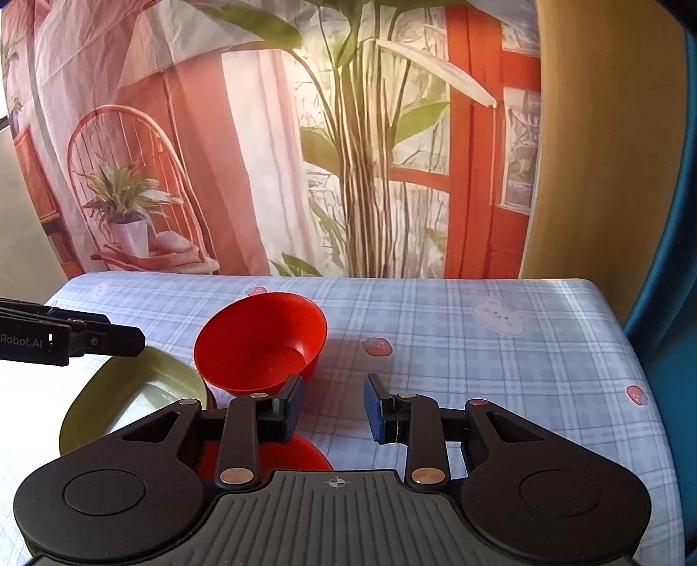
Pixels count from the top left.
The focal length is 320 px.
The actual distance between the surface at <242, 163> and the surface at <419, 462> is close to 18.2 inches.
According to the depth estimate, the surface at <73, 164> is 19.8 inches from the camera.
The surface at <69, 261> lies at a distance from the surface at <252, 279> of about 31.1 inches.
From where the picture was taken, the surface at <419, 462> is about 2.4 inches away.
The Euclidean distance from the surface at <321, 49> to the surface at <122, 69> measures 13.9 inches.
